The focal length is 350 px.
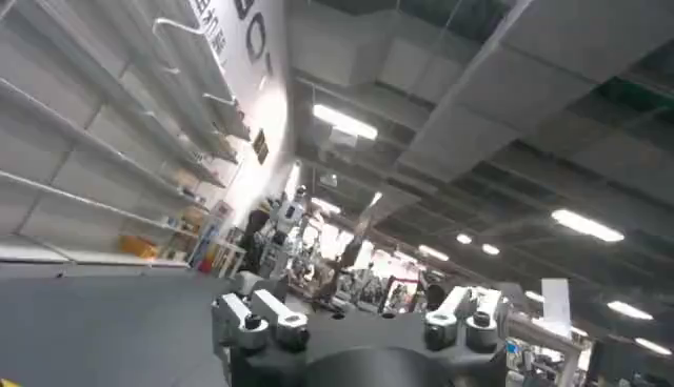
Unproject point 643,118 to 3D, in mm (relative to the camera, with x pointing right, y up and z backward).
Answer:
(3535, 958, -4025)

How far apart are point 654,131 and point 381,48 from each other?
3586mm

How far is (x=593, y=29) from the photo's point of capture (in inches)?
109.01

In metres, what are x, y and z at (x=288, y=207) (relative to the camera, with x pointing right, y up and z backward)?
(-0.711, -0.097, -4.680)

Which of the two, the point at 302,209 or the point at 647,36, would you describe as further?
the point at 302,209

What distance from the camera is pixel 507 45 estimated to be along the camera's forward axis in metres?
3.315

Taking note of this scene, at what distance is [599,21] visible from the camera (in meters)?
2.682

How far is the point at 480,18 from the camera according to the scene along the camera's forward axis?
4.031 m

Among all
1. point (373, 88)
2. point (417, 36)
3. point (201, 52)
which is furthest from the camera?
point (373, 88)

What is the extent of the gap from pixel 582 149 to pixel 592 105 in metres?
0.826

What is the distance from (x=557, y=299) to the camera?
1.951 meters

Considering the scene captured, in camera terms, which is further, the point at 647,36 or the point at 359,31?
the point at 359,31

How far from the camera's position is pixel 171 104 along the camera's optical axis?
8.958 ft

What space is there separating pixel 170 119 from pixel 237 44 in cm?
122.7

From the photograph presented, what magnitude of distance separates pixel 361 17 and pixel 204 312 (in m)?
4.075

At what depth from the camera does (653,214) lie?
545.7 cm

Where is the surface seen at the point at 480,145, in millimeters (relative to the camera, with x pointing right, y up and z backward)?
(2145, 841, -5340)

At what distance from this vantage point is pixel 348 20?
15.308 feet

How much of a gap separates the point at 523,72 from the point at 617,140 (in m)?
1.955

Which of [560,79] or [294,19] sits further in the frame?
[294,19]

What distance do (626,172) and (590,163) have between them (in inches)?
17.87

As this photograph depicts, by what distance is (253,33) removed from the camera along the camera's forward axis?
3.829m

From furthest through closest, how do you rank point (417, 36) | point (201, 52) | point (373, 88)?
1. point (373, 88)
2. point (417, 36)
3. point (201, 52)
